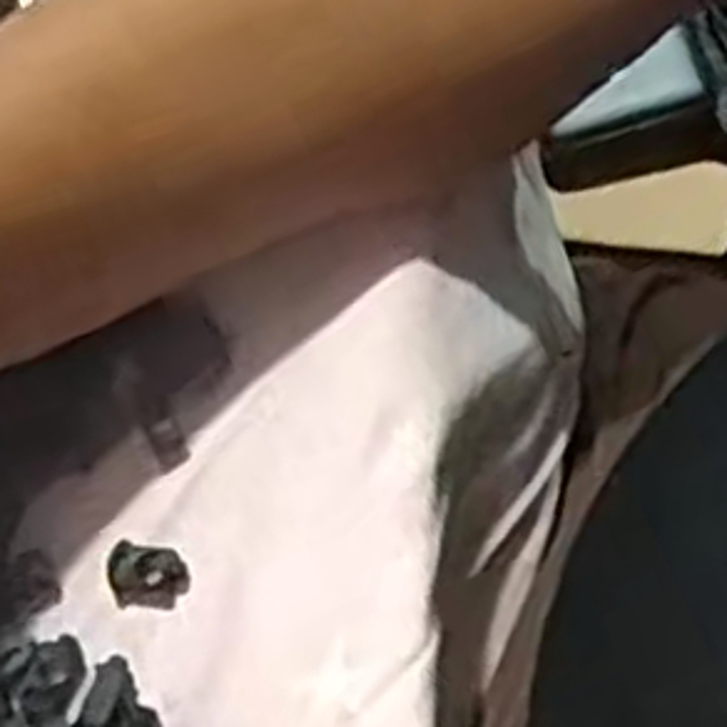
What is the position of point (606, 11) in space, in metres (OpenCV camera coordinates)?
(0.052, -0.076, 0.330)

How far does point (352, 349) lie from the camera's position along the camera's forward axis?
0.345 metres

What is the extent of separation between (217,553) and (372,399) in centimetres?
4.6

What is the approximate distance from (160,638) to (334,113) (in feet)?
0.369

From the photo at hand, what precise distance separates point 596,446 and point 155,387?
0.133 metres

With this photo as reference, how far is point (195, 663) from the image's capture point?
1.073 feet

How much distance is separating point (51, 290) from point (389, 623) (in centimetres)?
9.7

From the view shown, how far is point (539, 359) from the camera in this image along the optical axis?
0.386 metres

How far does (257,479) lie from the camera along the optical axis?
338mm

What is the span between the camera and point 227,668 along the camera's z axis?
32.6cm

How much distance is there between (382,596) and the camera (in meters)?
0.328

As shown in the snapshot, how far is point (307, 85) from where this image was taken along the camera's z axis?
0.309 meters

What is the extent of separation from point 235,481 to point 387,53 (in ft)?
0.317

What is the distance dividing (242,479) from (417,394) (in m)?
0.041

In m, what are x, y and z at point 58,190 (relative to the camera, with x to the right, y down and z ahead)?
(-0.055, -0.032, 0.287)

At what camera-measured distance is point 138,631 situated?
33.0 centimetres

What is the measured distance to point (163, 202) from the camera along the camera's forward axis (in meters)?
0.301

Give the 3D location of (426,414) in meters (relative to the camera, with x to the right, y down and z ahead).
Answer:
(0.014, 0.011, 0.341)
